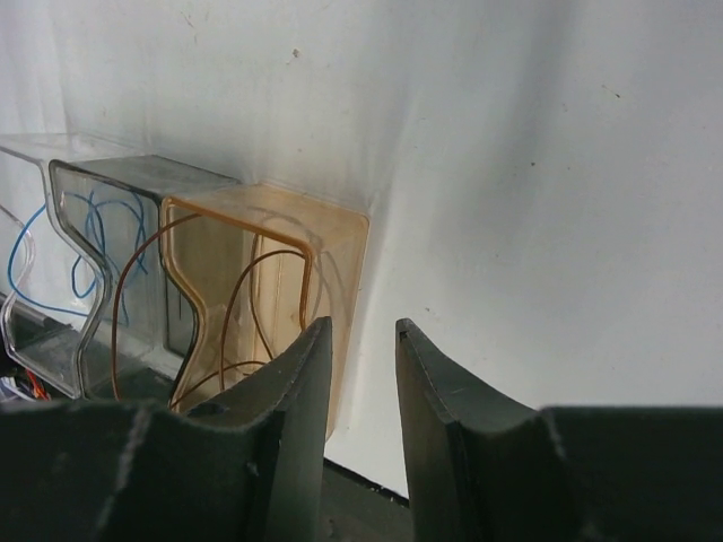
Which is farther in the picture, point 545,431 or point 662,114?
point 662,114

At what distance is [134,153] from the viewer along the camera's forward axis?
28.7 cm

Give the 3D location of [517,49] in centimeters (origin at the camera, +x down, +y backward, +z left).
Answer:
(-9.1, -17.6, -6.1)

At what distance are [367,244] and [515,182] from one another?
81 millimetres

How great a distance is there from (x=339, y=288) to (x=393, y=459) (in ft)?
0.394

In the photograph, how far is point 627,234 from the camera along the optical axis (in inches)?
7.15

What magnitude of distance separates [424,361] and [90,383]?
28.4 cm

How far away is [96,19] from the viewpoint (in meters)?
0.264

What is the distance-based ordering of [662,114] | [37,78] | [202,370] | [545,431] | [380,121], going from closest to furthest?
[545,431], [662,114], [380,121], [202,370], [37,78]

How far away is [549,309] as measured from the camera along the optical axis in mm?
206

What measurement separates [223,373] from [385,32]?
21.4 cm

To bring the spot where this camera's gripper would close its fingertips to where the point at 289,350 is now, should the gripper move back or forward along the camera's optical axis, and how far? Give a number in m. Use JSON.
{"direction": "back", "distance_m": 0.041}

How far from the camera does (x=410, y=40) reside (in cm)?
19.3

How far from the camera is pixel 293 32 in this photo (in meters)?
0.214

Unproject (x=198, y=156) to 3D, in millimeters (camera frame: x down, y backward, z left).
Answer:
(-71, -266, 102)

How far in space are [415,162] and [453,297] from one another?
0.070 metres

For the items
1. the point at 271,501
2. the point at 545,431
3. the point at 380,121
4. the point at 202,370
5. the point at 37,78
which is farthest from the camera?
the point at 37,78

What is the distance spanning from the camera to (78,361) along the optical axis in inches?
11.10

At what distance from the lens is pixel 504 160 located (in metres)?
0.193

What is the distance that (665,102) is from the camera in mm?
162

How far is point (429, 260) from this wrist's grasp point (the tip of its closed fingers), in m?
0.084

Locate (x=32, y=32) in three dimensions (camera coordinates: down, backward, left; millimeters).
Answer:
(-161, -292, 223)

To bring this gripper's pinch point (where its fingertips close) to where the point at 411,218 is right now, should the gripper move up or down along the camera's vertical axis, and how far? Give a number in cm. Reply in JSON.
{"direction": "up", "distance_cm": 4.4}

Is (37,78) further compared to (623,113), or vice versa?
(37,78)

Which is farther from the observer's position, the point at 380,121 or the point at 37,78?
the point at 37,78

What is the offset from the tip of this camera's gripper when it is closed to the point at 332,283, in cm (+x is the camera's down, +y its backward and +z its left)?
(-1.2, -6.9, 1.6)

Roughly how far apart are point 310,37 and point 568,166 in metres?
0.134
